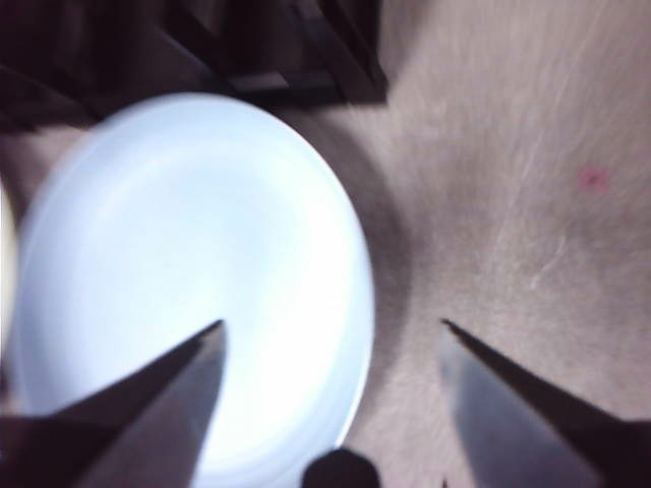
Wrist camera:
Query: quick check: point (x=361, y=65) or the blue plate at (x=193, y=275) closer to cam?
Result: point (x=361, y=65)
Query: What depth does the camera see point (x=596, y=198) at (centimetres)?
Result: about 17.8 cm
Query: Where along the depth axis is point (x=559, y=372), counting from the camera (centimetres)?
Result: about 17.6 cm
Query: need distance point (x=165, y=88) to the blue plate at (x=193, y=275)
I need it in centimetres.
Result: about 10.2 cm
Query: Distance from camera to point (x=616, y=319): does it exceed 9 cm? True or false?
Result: true
